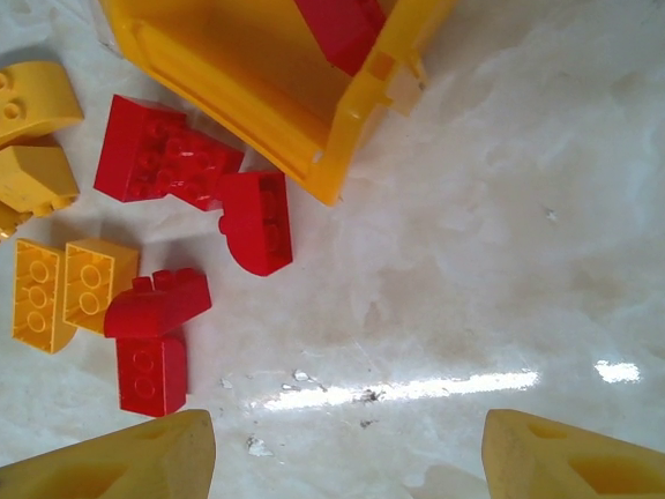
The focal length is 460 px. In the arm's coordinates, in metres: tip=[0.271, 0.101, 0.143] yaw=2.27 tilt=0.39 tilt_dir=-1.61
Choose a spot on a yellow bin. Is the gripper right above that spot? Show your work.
Yellow bin: at (228, 42)
Going straight down, the gripper lands at: (427, 282)
Offset right in the picture ≈ -0.098 m
Offset up in the picture ≈ 0.115 m
Picture right, in the arm's axes = (cos(yaw), sin(yaw)) = (cos(2.27), sin(2.27)) = (-0.644, 0.765)
Picture up, in the arm's axes = (-sin(yaw), cos(yaw)) = (-0.765, -0.644)
Move = offset right · picture right + offset up · picture up = -0.098 · (-0.644, 0.765) + 0.115 · (-0.765, -0.644) = (-0.025, -0.149) m
Goal = tip + move = (0.271, 0.101) + (-0.025, -0.149) = (0.246, -0.048) m
Length of the move = √((-0.025)² + (-0.149)²) = 0.151 m
Lined up (within 0.02 m)? 0.151 ≥ 0.02, so no
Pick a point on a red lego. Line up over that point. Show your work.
Red lego: at (254, 223)
Going straight down, the gripper lands at: (427, 282)
Offset right in the picture ≈ -0.074 m
Offset up in the picture ≈ 0.030 m
Picture right, in the arm's axes = (cos(yaw), sin(yaw)) = (cos(2.27), sin(2.27)) = (-0.644, 0.765)
Picture up, in the arm's axes = (-sin(yaw), cos(yaw)) = (-0.765, -0.644)
Move = offset right · picture right + offset up · picture up = -0.074 · (-0.644, 0.765) + 0.030 · (-0.765, -0.644) = (0.025, -0.076) m
Goal = tip + move = (0.271, 0.101) + (0.025, -0.076) = (0.296, 0.025) m
Length of the move = √(0.025² + (-0.076)²) = 0.080 m
Lined up before the move (within 0.02 m)? 0.080 ≥ 0.02, so no
